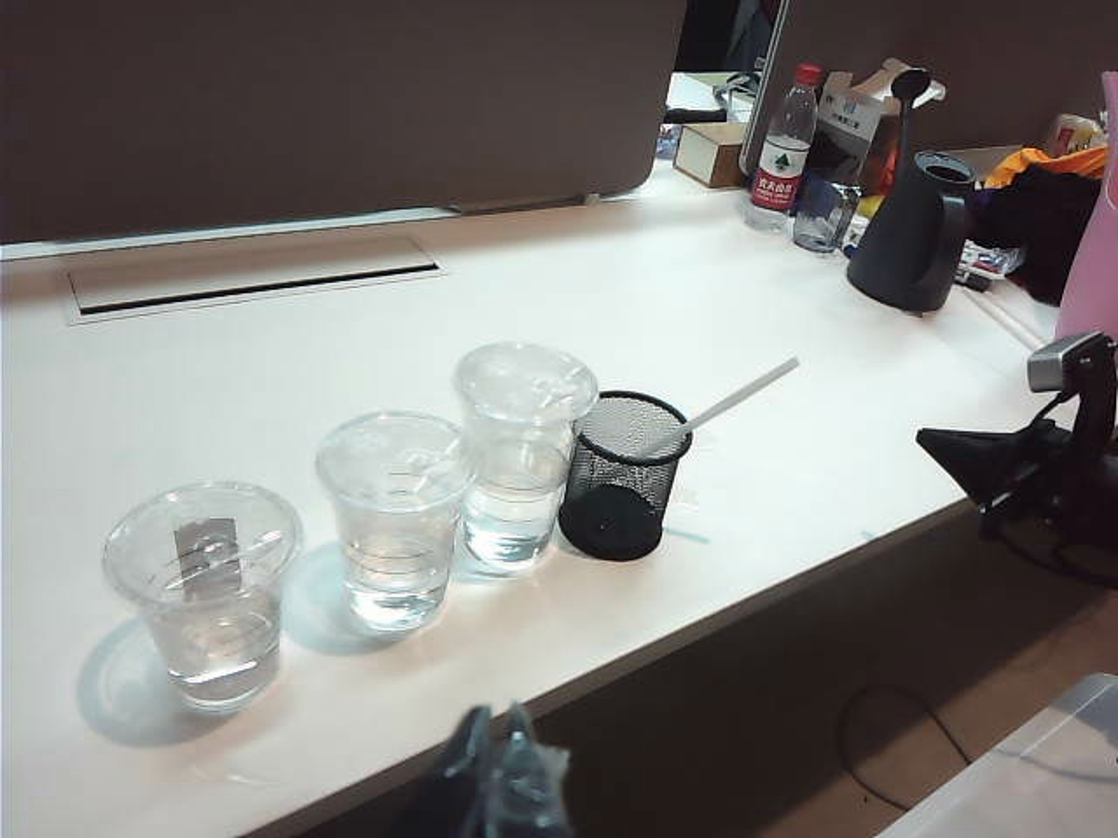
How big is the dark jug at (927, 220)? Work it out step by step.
Actual size ≈ 20.0 cm
Edge pixels: (886, 302), (958, 159)
Size in the image = √((958 - 886)² + (302 - 159)²) = 160 px
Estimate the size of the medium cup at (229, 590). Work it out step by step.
Actual size ≈ 12.3 cm
Edge pixels: (167, 491), (277, 667)
Size in the image = √((277 - 167)² + (667 - 491)²) = 208 px
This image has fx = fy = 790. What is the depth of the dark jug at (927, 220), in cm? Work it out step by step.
Depth = focal length · actual size / size in the image = 790 · 20.0 / 160 = 98.8 cm
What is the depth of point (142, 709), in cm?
45.4
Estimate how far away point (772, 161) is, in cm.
118.2
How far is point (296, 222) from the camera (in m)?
0.999
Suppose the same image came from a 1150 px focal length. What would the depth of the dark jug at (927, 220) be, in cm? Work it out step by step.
Depth = focal length · actual size / size in the image = 1150 · 20.0 / 160 = 143.8 cm
